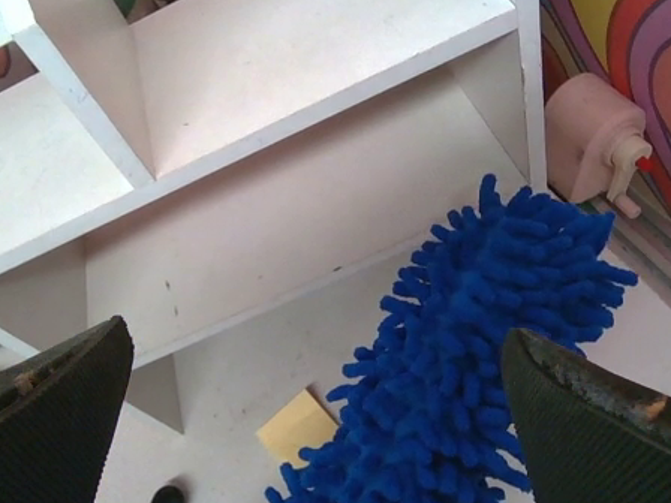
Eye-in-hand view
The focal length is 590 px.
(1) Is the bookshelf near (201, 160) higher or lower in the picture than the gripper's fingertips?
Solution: In the picture, the bookshelf near (201, 160) appears higher than the gripper's fingertips.
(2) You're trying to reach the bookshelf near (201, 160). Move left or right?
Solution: I'm going with left.
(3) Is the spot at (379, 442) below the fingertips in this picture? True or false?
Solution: True.
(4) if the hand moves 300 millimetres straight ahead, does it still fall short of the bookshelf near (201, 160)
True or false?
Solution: false
